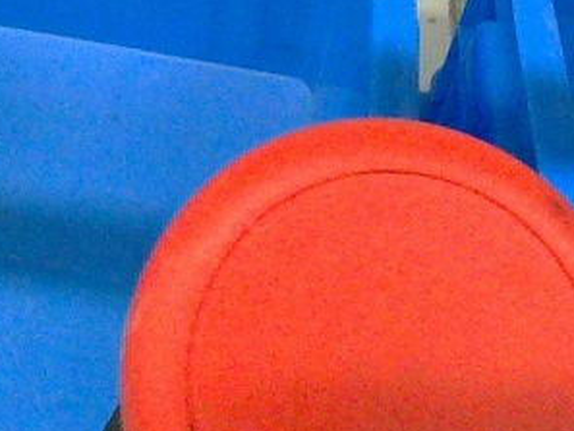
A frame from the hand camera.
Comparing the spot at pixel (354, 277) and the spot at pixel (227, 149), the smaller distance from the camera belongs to the spot at pixel (354, 277).
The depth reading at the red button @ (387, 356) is 66mm.
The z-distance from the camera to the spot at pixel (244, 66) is 439mm.
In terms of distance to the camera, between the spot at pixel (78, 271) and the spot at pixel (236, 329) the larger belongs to the spot at pixel (78, 271).
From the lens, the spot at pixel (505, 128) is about 254mm away.
